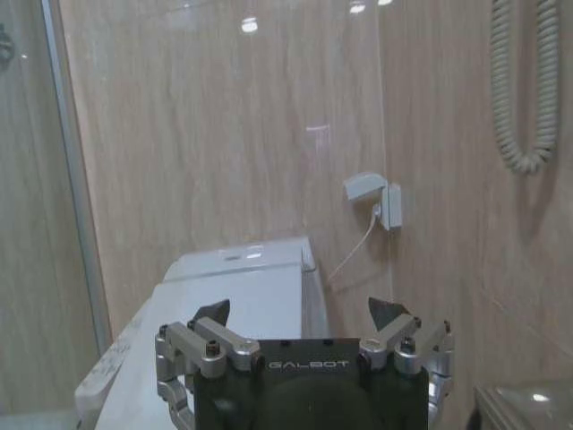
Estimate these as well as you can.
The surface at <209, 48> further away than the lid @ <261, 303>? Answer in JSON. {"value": true}
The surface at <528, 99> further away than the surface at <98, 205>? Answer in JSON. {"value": false}
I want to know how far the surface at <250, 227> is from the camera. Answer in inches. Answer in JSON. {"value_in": 39.0}
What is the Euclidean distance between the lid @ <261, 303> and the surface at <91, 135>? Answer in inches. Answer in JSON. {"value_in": 32.5}
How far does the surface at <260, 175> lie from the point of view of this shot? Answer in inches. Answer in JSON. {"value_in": 38.6}
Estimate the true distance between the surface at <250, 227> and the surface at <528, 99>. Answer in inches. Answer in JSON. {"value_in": 30.8}
